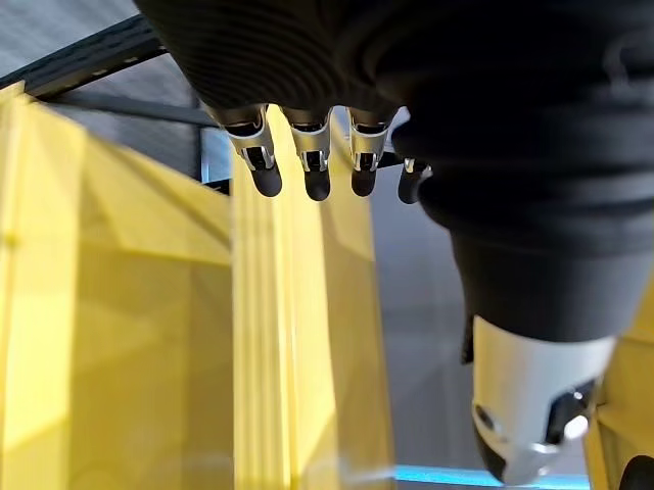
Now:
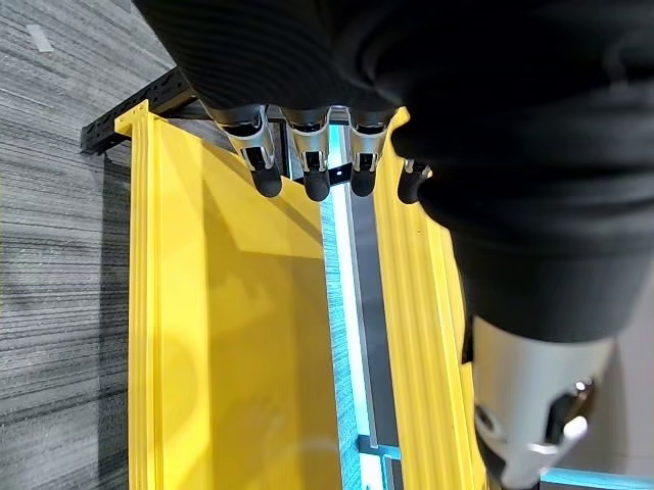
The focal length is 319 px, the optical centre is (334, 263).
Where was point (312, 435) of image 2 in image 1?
[199, 449]
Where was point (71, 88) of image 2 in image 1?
out of view
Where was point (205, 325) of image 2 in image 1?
[69, 325]
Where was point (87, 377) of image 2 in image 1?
out of view
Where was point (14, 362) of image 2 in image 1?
out of view
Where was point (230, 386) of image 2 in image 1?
[95, 393]
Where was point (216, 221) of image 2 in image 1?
[95, 216]
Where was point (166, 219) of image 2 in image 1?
[28, 209]
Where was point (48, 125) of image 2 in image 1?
out of view
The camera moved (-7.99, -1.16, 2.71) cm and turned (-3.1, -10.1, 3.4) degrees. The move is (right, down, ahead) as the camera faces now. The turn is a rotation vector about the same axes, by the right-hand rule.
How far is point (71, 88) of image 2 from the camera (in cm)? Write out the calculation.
Same point in image 1: out of view, so can't triangulate
Depth ≈ 46.8 cm
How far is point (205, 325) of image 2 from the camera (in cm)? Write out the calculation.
Same point in image 1: (69, 325)
Lens distortion: small
With the camera's turn undone = (69, 325) rotated by (3.1, 10.1, -3.4) degrees = (157, 313)
Disparity in x = 157 - 205 = -48 px
Pixels from centre = 157 - 334 = -177 px
Depth = (focal length * move right - pixels from centre * move ahead) / disparity = (319 * (-7.99) - (-177) * 2.71) / (-48) = (-2548.81 - (-479.67)) / (-48) = -2069.14 / (-48) = 43.1 cm
